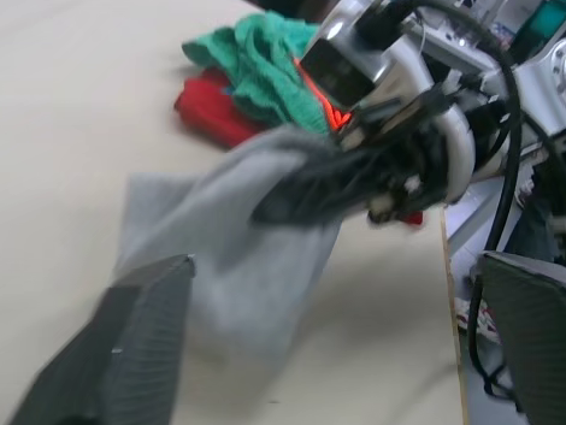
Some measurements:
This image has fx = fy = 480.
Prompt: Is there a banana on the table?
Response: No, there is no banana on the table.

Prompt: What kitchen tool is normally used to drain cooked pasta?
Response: A colander

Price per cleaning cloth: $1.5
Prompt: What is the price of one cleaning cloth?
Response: $1.5

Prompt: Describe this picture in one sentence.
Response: A robot arm holds a piece of grey cloth over a pale tabletop, with green and red cloths piled behind it.

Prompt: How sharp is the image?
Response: Blurry, especially around the middle

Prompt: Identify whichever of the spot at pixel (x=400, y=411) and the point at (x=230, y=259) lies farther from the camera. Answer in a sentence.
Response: Seen from the camera, of the spot at pixel (x=400, y=411) and the point at (x=230, y=259) the further one is the spot at pixel (x=400, y=411).

